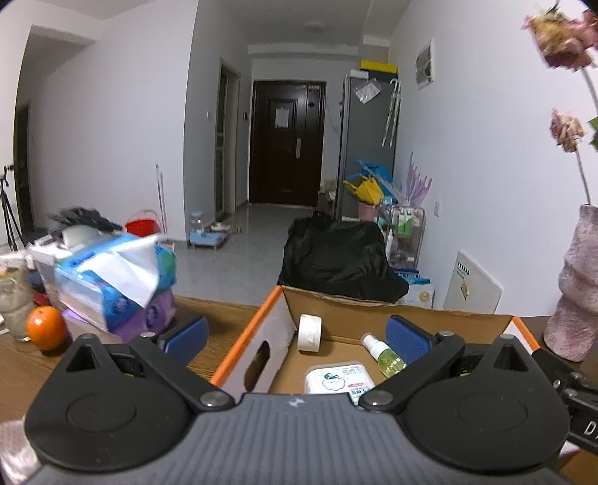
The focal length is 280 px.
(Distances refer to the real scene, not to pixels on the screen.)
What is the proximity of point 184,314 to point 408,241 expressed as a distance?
1678 millimetres

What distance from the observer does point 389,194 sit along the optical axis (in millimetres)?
2223

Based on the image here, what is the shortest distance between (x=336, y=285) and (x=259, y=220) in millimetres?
2497

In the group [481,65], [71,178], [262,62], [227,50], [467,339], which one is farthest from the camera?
[262,62]

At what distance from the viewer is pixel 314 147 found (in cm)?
427.3

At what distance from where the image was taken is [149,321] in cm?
30.2

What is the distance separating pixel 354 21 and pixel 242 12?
4.518ft

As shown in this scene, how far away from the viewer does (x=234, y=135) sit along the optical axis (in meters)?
3.62

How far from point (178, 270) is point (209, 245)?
588 mm

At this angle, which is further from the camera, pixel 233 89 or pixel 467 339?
pixel 233 89

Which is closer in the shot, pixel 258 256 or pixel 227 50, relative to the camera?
pixel 258 256

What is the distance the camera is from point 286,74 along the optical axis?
12.635 feet

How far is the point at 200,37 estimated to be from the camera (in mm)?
2049

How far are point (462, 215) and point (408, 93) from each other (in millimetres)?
1522

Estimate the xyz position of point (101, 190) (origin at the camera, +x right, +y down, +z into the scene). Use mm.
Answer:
(-2108, -633, 2414)

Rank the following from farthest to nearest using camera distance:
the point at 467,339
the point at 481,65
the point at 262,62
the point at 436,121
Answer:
the point at 262,62 → the point at 436,121 → the point at 481,65 → the point at 467,339

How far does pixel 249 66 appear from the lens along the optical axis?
376.4 cm

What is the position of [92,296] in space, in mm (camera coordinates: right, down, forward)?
(-207, 48, 224)

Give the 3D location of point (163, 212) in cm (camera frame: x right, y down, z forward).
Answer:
(-130.7, -35.9, 248.3)

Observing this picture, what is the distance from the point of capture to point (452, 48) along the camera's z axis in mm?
1141

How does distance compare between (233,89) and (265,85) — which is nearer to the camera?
(233,89)

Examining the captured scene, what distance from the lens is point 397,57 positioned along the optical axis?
91.97 inches

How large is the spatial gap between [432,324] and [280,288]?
20.0cm
